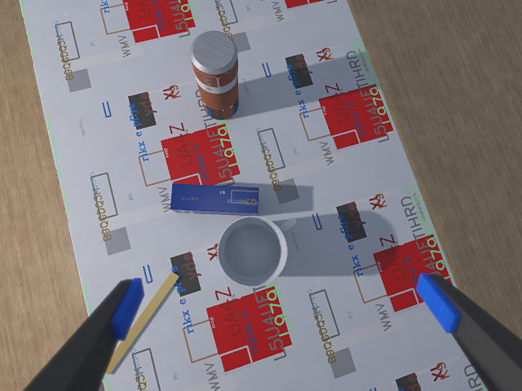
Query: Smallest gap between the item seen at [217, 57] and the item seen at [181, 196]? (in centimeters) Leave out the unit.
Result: 10.7
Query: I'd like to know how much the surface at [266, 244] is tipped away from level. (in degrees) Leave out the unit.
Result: 0
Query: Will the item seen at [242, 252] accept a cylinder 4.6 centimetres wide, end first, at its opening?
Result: Yep
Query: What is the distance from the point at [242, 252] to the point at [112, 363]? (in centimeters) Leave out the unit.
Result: 21.9
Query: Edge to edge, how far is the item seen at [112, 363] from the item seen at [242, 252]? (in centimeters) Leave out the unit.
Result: 6.7
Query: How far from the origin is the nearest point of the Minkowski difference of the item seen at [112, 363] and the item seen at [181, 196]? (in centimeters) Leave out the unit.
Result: 8.1
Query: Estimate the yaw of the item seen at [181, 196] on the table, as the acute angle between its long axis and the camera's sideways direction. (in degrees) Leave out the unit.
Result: 2
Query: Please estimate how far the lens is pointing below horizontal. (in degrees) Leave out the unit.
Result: 80
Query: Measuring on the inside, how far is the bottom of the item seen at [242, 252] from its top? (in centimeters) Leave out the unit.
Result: 7.6
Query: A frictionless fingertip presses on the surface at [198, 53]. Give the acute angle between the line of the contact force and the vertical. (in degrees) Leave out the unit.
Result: 1
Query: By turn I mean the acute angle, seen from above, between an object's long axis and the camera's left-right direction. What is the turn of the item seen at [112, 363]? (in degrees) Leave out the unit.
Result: 56
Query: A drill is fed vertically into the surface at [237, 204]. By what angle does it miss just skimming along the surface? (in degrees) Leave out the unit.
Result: 90
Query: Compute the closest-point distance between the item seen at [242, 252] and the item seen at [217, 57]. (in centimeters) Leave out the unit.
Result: 15.6
